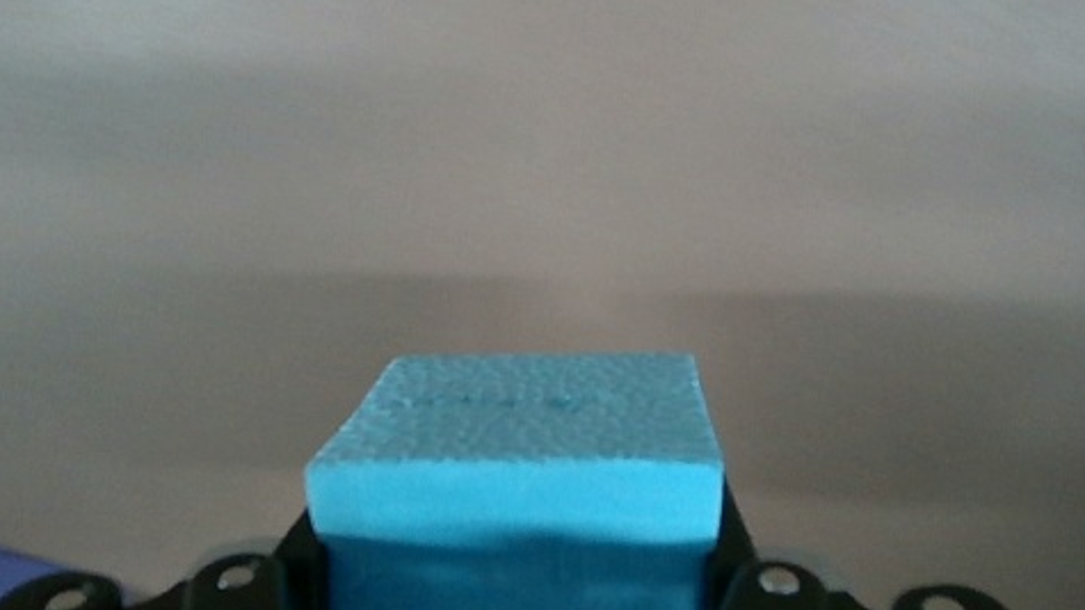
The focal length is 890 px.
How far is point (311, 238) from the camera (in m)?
0.274
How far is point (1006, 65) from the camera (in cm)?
25.6
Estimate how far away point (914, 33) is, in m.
0.256
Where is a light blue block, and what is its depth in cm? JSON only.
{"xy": [517, 510], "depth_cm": 12.4}
